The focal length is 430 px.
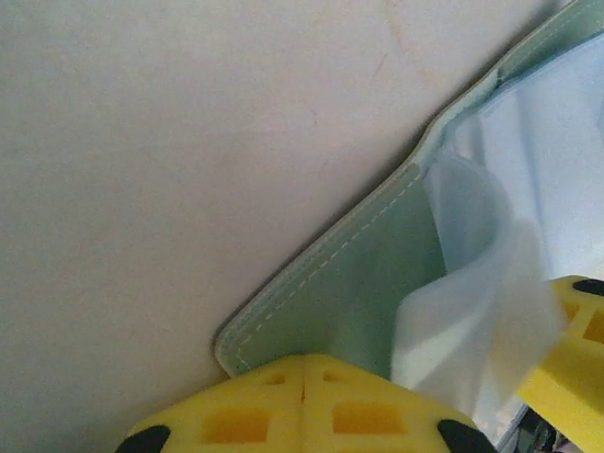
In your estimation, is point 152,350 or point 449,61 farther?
point 449,61

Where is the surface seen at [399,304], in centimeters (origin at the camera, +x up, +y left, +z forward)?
(-1.9, -2.4, 10.8)

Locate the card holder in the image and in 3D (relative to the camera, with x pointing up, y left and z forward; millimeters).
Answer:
(351, 272), at (-10, -11, 95)

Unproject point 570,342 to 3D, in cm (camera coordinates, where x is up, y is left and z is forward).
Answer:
(-3.0, -6.9, 11.1)

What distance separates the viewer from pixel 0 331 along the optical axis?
0.052m

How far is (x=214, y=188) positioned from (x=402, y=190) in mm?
48

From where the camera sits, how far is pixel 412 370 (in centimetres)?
9.5

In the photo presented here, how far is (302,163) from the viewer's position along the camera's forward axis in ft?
0.261

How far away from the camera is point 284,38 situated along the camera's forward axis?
0.225 feet

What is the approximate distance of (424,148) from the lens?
101mm

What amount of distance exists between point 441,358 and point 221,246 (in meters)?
0.056

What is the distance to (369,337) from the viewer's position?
107 millimetres

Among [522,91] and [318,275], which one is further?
[522,91]

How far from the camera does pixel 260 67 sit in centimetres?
6.7

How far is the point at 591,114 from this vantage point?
0.140 metres

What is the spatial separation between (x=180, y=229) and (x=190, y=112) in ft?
0.058

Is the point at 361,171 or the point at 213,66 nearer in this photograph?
the point at 213,66
